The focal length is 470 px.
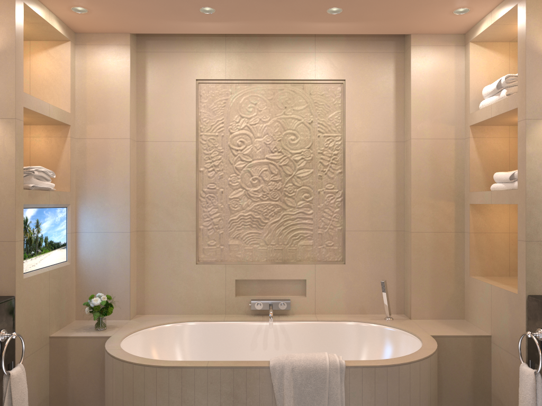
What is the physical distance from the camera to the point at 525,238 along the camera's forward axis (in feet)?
8.09

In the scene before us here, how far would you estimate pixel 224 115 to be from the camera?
3.38m

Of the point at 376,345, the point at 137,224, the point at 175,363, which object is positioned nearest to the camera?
the point at 175,363

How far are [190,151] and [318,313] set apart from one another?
4.86 feet

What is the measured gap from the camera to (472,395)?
2837 millimetres

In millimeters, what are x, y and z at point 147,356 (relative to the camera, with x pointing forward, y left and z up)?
(2966, 781, -972)

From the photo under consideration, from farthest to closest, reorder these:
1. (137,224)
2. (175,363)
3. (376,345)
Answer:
(137,224) > (376,345) > (175,363)

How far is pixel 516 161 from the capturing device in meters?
3.14

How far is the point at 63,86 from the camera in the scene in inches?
123

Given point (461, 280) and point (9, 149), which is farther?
point (461, 280)

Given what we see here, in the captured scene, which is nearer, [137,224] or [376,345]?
[376,345]

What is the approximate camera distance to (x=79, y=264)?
10.5 feet

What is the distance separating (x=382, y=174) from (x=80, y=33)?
231cm

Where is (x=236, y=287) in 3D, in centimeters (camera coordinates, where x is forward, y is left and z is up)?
(340, 25, -61)

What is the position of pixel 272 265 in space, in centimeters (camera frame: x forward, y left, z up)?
(336, -1, -45)

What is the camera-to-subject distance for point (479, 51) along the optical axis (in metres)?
3.14

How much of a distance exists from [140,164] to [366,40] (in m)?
1.84

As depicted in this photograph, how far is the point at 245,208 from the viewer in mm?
3386

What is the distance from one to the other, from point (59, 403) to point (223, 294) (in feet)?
3.97

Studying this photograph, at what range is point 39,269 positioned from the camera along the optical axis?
2724mm

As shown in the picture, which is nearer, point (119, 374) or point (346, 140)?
point (119, 374)

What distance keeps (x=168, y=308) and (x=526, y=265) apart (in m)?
2.29

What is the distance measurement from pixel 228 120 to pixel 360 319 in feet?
5.50
